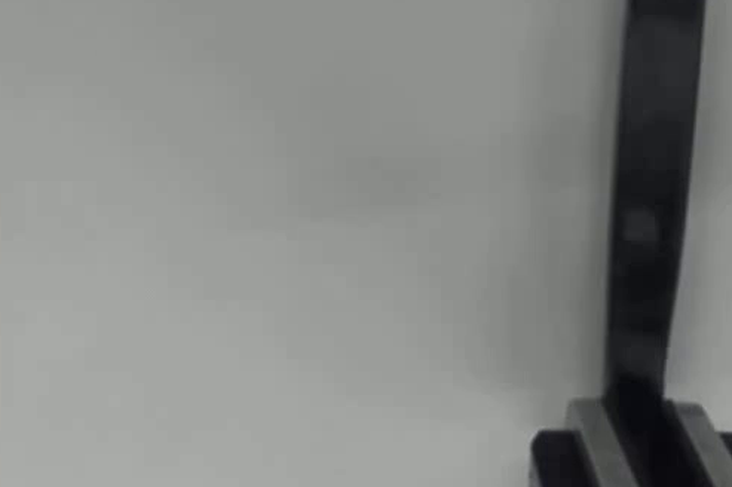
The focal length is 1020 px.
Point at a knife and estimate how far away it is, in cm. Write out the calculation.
Pixel: (658, 134)
Opposite edges: (615, 139), (692, 146)
Size in pixels = √((692 − 615)² + (146 − 139)²) = 77 px
Real size ≈ 1.1 cm
Depth = focal length × real size ÷ size in pixels = 1020 × 1.1 ÷ 77 = 14.6 cm
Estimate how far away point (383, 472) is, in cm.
17.6
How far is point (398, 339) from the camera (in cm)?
16.8
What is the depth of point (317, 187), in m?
0.159
